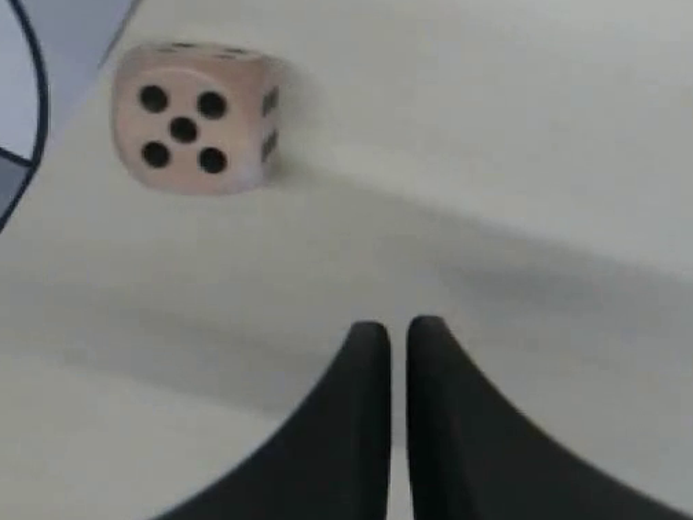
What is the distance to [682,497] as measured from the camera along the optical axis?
7.71 inches

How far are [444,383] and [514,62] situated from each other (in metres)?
0.092

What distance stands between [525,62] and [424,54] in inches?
0.93

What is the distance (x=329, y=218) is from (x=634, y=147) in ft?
0.250

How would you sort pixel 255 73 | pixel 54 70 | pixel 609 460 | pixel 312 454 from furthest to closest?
1. pixel 609 460
2. pixel 54 70
3. pixel 255 73
4. pixel 312 454

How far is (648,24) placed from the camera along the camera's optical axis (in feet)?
0.490

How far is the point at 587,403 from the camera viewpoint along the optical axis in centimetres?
18.6

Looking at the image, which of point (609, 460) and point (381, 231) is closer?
point (381, 231)

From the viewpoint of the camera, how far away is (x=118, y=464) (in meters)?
0.201

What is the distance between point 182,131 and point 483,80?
2.74 inches

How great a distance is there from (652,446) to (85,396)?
0.157 m

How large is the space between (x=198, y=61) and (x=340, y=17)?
1.46 inches

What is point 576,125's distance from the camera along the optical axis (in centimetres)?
15.9

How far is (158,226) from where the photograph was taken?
0.570 feet

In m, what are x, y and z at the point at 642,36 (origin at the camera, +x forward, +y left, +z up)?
(0.150, -0.068, 0.051)

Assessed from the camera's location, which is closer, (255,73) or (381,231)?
(255,73)

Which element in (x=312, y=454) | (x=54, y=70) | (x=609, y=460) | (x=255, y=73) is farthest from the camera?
(x=609, y=460)

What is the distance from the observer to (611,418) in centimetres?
18.8

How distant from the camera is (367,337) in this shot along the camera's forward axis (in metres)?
0.109

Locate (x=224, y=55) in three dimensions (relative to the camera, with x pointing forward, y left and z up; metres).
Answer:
(0.140, 0.025, 0.043)

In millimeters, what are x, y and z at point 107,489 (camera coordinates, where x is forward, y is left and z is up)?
(205, 69, -66)

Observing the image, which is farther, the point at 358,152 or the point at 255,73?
the point at 358,152

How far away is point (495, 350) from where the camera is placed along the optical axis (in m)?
0.182
